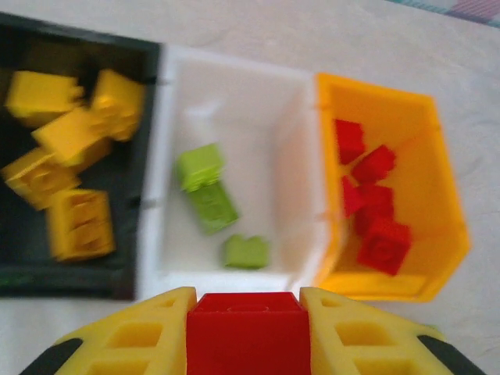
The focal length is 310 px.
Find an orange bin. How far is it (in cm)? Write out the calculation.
Pixel: (437, 212)
Edges: (392, 300), (394, 90)
Span in the image = √((394 - 392)² + (300 - 90)²) = 210 px
Actual span ≈ 18.0 cm
Distance = focal length × actual span / span in the image = 310 × 18.0 / 210 = 26.6 cm
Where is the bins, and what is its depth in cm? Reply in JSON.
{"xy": [235, 74], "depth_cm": 24.2}
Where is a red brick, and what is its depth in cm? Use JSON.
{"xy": [246, 344], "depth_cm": 7.4}
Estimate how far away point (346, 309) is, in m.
0.074
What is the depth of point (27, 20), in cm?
20.3
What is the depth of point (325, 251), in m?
0.210
